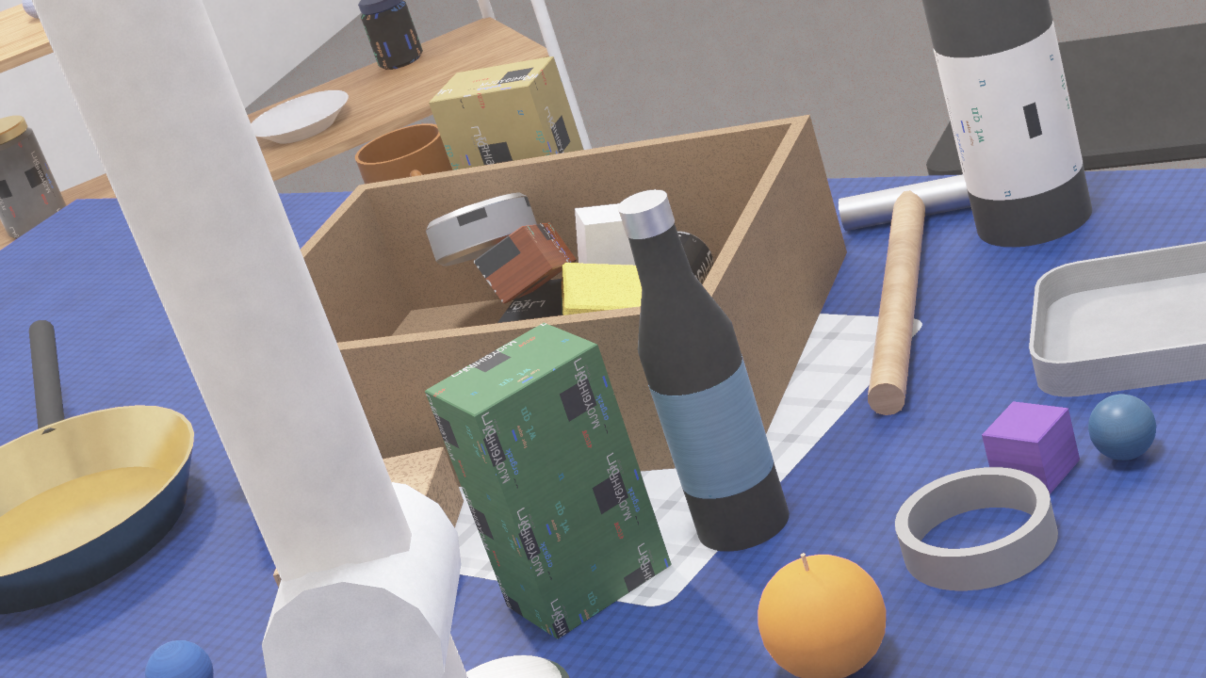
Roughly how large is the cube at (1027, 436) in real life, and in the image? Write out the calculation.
True size ≈ 5.7 cm
Edge pixels: (994, 421), (1079, 460)
Apparent size = sqrt((1079 - 994)^2 + (460 - 421)^2) = 94 px
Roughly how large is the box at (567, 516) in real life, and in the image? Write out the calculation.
True size ≈ 17.3 cm
Edge pixels: (503, 347), (603, 608)
Apparent size = sqrt((603 - 503)^2 + (608 - 347)^2) = 280 px
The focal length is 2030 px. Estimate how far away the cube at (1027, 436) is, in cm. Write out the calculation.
Depth = focal length * true size / apparent size = 2030 * 5.7 / 94 = 123.1 cm
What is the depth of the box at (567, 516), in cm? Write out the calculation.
Depth = focal length * true size / apparent size = 2030 * 17.3 / 280 = 125.4 cm
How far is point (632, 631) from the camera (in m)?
1.225
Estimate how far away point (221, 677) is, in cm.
131.7
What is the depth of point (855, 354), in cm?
145.0
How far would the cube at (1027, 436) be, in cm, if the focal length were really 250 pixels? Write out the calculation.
Depth = focal length * true size / apparent size = 250 * 5.7 / 94 = 15.2 cm
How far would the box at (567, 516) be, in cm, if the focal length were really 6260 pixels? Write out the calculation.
Depth = focal length * true size / apparent size = 6260 * 17.3 / 280 = 386.8 cm
